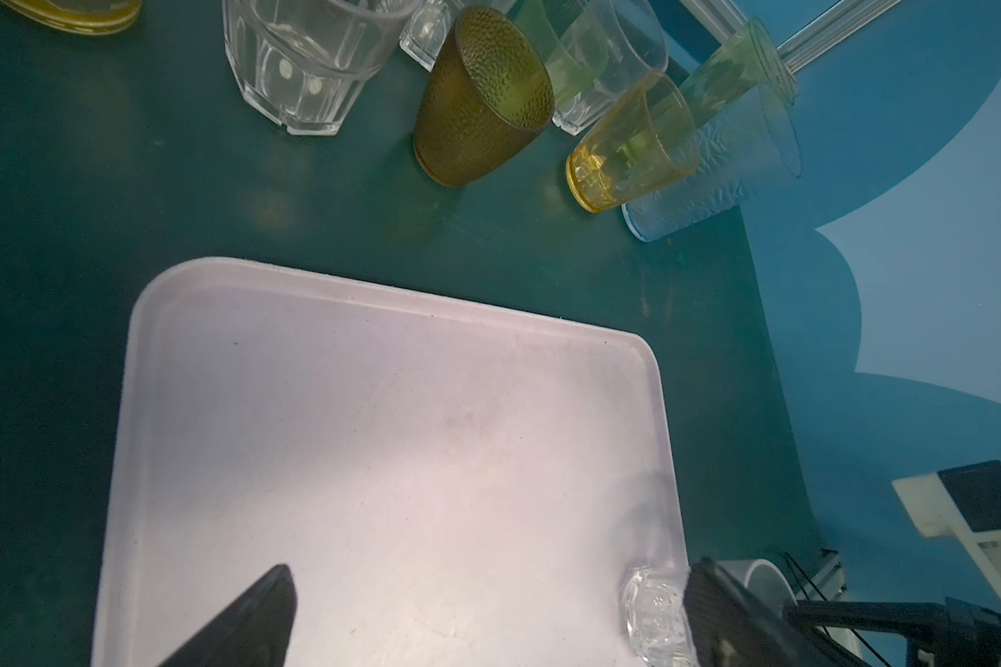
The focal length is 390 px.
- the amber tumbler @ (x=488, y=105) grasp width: 2.7 inches
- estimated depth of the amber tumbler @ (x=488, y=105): 8.2 inches
